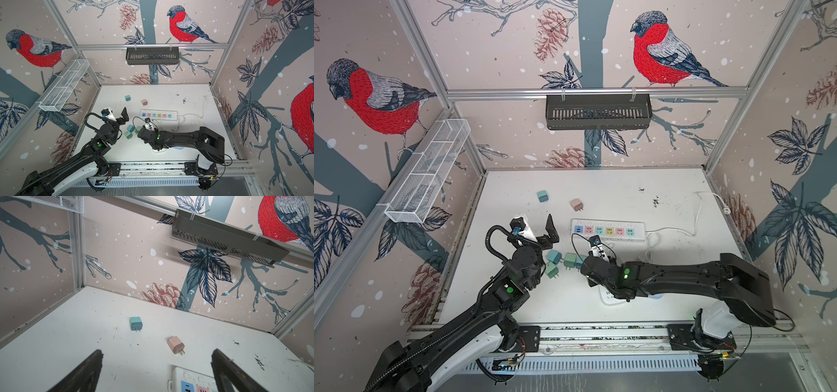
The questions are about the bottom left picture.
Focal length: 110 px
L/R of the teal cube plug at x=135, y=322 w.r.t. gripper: left
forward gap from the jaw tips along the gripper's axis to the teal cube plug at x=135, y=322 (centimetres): 26
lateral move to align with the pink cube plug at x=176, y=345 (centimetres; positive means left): -7
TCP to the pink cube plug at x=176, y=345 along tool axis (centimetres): 20
